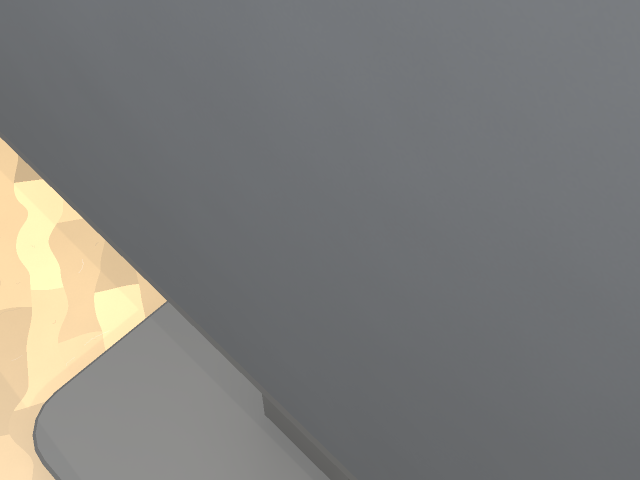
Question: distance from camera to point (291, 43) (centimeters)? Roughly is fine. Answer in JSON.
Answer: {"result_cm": 15}

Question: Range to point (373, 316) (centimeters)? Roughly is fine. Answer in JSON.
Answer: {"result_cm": 21}

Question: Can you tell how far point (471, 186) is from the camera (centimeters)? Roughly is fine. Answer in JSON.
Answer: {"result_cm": 14}

